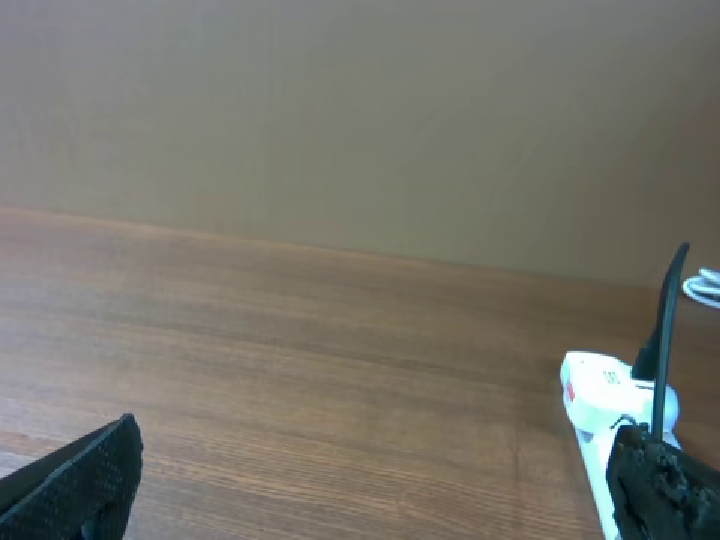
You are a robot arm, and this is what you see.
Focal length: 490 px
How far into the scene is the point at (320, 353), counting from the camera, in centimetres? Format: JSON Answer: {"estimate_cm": 43.3}
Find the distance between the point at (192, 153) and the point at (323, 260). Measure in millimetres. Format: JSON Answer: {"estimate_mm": 215}
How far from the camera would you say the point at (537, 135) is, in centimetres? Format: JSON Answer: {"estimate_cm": 54.7}
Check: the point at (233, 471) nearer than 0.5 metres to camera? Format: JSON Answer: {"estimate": true}
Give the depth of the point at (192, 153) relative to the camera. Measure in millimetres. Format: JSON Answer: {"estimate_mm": 622}
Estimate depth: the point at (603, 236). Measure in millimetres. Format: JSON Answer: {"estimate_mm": 583}
